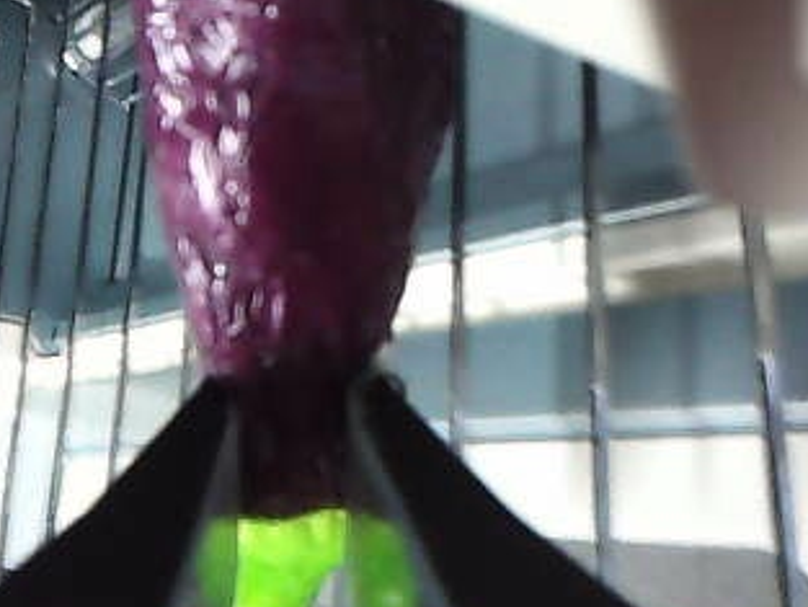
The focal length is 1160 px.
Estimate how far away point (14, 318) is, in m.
0.354
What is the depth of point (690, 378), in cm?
17.1
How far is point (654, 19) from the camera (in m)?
0.061
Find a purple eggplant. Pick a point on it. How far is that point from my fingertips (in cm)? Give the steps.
Where the fingertips would meet: pixel (298, 403), depth ≈ 13.4 cm
Purple eggplant: pixel (298, 73), depth ≈ 10.9 cm
Forward = object depth - fingertip depth = 10.9 - 13.4 = -2.5 cm
Right of the fingertips ≈ 0.0 cm
Down from the fingertips ≈ -3.6 cm
Total distance = √(forward² + right² + down²) = √((-2.5)² + 0.0² + (-3.6)²) = 4.4 cm
